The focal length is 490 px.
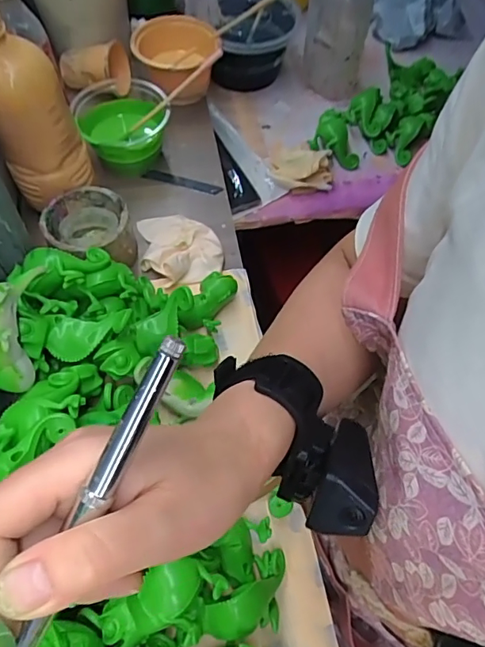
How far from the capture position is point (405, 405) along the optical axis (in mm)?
219

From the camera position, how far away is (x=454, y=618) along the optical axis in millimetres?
206

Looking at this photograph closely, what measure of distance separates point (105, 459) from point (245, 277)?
1.366 ft

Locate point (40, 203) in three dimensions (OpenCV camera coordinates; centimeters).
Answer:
(-22.4, -13.3, 56.7)

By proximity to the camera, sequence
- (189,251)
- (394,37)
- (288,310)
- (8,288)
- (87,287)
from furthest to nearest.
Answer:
1. (394,37)
2. (189,251)
3. (87,287)
4. (8,288)
5. (288,310)

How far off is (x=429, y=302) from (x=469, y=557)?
0.108 meters

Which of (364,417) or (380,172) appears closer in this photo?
(364,417)

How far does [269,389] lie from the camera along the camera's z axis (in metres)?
0.234

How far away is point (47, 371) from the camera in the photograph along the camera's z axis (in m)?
0.424

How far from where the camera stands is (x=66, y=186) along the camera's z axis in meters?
0.551

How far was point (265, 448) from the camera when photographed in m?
0.209

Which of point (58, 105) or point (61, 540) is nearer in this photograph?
point (61, 540)

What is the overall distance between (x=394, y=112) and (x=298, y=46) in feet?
0.641

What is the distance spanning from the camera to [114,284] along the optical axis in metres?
0.482

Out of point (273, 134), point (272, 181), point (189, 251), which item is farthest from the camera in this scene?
point (273, 134)

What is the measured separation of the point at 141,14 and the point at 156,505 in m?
0.804

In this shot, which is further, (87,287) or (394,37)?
(394,37)

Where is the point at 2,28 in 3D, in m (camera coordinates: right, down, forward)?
(-0.205, -0.252, 0.445)

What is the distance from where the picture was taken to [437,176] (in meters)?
0.239

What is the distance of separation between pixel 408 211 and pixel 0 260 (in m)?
0.385

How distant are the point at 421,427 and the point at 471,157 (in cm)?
11.9

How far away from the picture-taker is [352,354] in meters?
0.292

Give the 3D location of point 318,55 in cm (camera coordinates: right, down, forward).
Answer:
(12.0, -42.2, 78.8)
